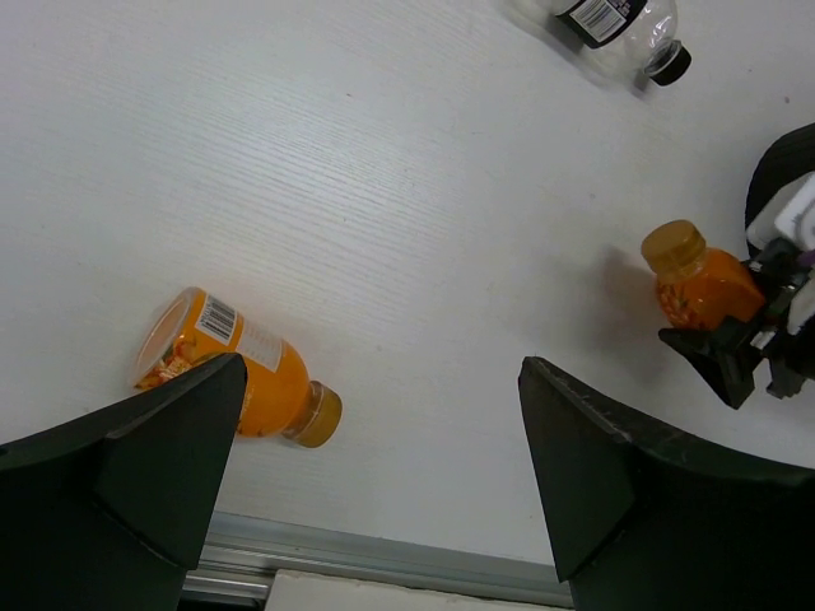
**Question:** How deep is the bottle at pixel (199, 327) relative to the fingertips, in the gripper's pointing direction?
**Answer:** Roughly 68 mm

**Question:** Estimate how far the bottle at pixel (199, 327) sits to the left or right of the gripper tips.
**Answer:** Left: 94 mm

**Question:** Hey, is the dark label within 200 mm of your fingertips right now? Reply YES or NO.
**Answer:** NO

